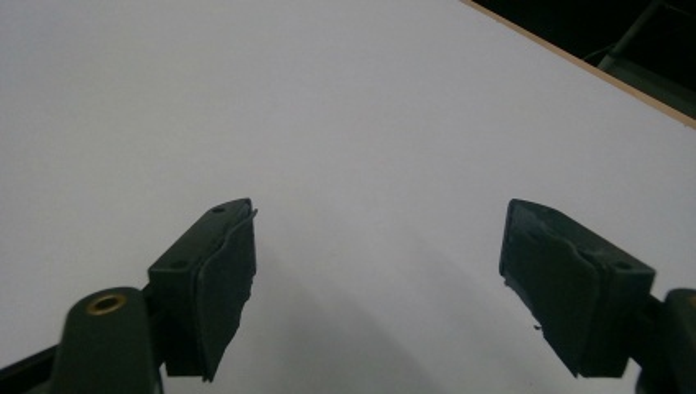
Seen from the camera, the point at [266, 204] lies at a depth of 15 centimeters.
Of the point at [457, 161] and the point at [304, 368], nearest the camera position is the point at [304, 368].
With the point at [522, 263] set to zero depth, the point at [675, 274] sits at 9 centimeters.
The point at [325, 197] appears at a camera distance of 16 centimeters.
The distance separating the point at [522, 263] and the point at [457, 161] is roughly 12 centimeters.
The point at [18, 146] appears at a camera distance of 14 centimeters.
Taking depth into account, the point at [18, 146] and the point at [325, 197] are 12 centimeters apart.
